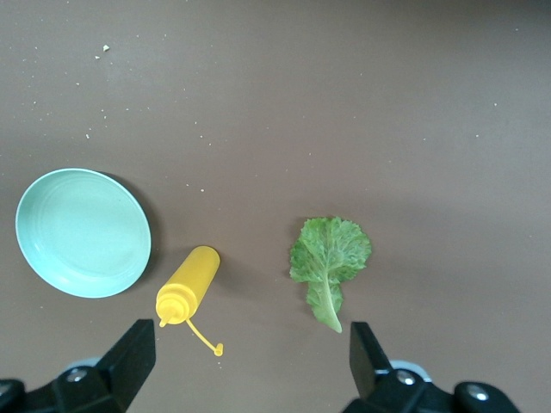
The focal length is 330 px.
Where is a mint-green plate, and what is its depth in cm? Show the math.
Pixel: (83, 228)
Opposite edges: (33, 183), (133, 283)
Apparent size = sqrt((133 - 33)**2 + (283 - 183)**2) = 141 px
True size ~ 19.7 cm
Depth = focal length * true size / apparent size = 330 * 19.7 / 141 = 46.1 cm
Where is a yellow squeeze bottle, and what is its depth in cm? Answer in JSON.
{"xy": [181, 296], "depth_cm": 35.3}
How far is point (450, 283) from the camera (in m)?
0.498
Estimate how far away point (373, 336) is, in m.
0.132
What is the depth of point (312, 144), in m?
0.457
